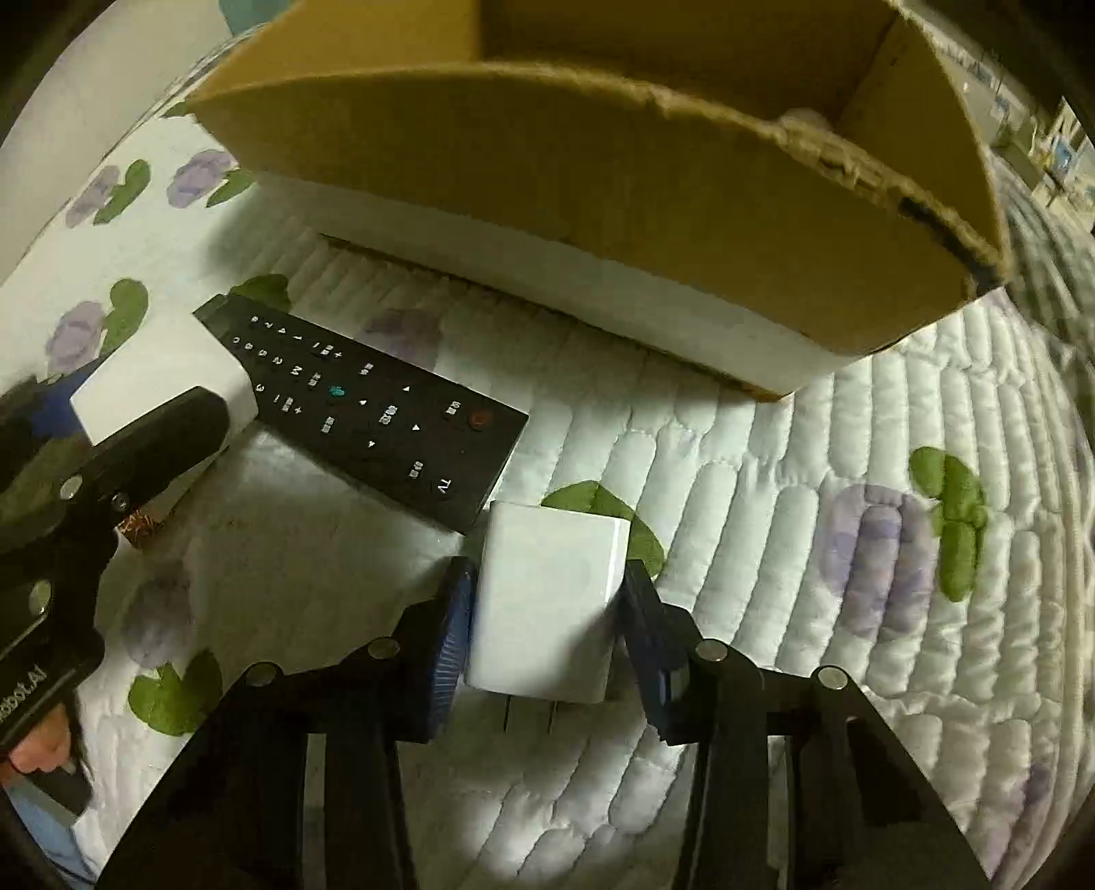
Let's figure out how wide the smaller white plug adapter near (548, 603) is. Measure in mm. 35
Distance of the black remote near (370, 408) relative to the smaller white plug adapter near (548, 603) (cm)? 7.8
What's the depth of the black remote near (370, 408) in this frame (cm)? 12.2
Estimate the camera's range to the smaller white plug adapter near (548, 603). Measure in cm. 10.4
